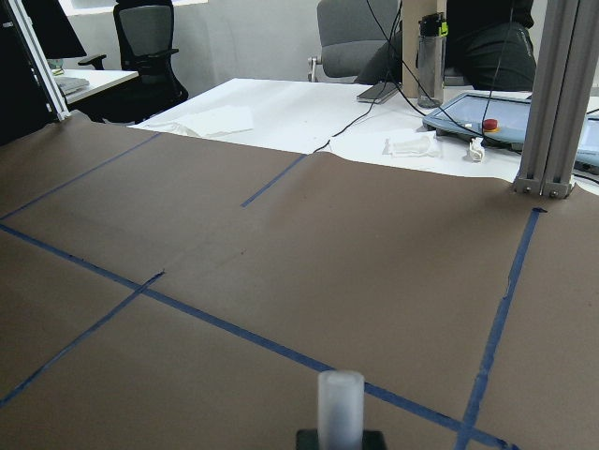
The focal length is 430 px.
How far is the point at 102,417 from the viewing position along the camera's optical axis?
40.5cm

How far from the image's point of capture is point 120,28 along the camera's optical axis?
9.504 ft

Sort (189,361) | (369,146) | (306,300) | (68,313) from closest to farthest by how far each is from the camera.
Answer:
1. (189,361)
2. (306,300)
3. (68,313)
4. (369,146)

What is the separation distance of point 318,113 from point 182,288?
85.3 cm

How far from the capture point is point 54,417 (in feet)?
1.349

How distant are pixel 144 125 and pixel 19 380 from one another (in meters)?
1.001

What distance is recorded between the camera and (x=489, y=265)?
0.502 meters

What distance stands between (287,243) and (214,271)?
0.344ft

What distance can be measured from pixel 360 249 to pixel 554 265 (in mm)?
221

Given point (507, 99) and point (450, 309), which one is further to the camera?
point (507, 99)

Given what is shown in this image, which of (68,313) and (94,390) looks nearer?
(94,390)

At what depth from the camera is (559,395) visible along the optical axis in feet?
1.187

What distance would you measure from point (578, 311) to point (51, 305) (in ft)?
2.000

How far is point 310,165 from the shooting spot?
0.776m

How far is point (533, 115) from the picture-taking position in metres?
0.544

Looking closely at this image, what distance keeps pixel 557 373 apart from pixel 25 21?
128.3cm

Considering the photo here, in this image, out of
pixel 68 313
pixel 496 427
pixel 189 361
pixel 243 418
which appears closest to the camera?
pixel 496 427

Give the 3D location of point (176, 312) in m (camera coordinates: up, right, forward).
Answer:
(-0.105, -0.146, 0.510)

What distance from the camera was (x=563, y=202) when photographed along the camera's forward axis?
1.891ft

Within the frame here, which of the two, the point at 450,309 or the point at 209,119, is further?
the point at 209,119

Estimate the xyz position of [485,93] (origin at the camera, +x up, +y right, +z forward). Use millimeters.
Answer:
(357, 507, 1186)

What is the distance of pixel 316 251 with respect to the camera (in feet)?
1.865

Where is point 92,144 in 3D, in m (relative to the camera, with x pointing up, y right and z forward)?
(0.186, -0.494, 1.025)
